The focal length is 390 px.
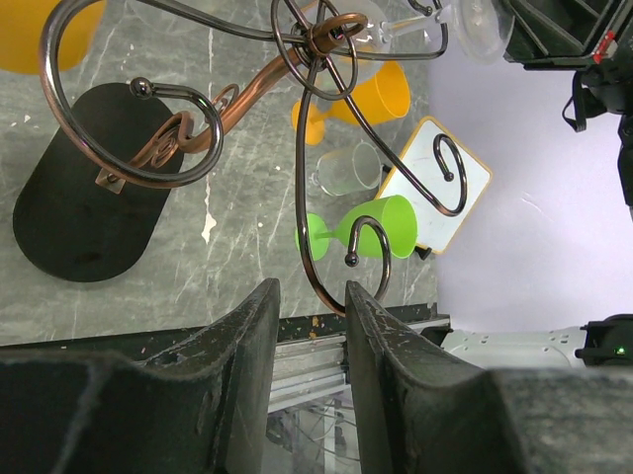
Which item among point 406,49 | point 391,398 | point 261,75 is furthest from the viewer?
point 406,49

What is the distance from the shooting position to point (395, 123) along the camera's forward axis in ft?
2.71

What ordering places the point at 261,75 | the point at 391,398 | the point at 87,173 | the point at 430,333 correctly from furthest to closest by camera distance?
the point at 430,333, the point at 87,173, the point at 261,75, the point at 391,398

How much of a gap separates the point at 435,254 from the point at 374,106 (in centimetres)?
53.2

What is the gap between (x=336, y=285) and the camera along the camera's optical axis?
0.65 meters

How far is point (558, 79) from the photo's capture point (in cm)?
79.1

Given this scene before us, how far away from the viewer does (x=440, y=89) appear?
0.98 metres

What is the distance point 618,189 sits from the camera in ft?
2.33

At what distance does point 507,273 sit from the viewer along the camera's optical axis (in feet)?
2.75

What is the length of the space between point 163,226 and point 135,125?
0.11 metres

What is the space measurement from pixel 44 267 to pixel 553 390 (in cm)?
41.6

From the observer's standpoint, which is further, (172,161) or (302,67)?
(172,161)

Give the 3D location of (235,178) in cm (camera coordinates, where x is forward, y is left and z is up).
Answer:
(52.5, 10.8, 8.3)

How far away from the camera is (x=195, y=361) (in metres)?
0.07

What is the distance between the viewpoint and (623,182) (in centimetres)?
33.6

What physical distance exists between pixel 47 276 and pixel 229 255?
0.668 feet

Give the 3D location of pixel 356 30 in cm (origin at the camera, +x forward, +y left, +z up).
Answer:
(17.6, -1.9, 9.6)

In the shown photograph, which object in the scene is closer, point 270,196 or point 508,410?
point 508,410

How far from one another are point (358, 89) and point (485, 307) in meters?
0.60

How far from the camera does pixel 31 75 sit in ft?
1.20

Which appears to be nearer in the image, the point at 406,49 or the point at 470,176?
the point at 470,176

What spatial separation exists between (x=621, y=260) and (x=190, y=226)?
2.460 feet

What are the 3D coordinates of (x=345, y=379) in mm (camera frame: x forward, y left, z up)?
(644, -50, -234)
